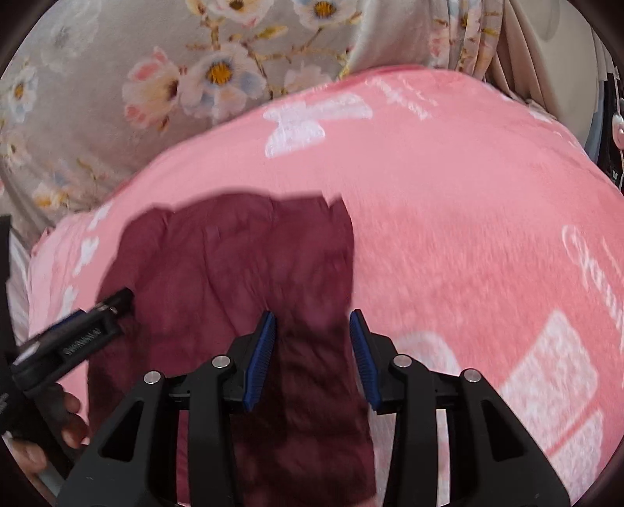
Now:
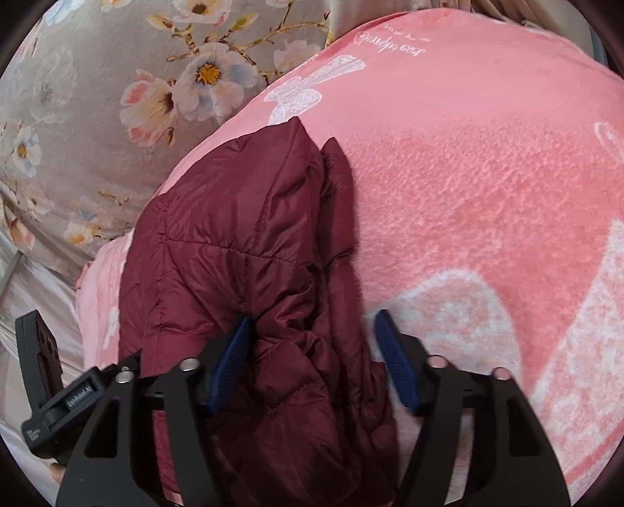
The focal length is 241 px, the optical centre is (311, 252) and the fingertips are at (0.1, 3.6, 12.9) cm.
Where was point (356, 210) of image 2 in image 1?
[353, 271]
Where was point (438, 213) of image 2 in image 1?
[419, 288]
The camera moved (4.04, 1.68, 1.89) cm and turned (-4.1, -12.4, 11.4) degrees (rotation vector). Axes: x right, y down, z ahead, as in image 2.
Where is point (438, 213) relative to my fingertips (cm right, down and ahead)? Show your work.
Same point in image 1: (419, 288)
Lens distortion: noticeable, but triangulation still works here
Without the rotation = (419, 288) rotated by (4.1, 12.4, -11.4) degrees = (493, 244)
Shift in x = 493 − 438 = 55 px
Pixels from centre = 493 − 311 = 182 px
Depth = (focal length × move right − pixels from centre × move ahead) / shift = (241 × 4.04 − 182 × 1.89) / 55 = (973.64 − 343.98) / 55 = 629.66 / 55 = 11.4 cm
Right of the camera ≈ 6.7 cm
Down from the camera ≈ -2.1 cm
From the fingertips = (right, down, depth) − fingertips = (6.7, -2.1, 11.4) − (0.1, 3.6, 12.9) = (6.6, -5.7, -1.5) cm
Between the fingers? no
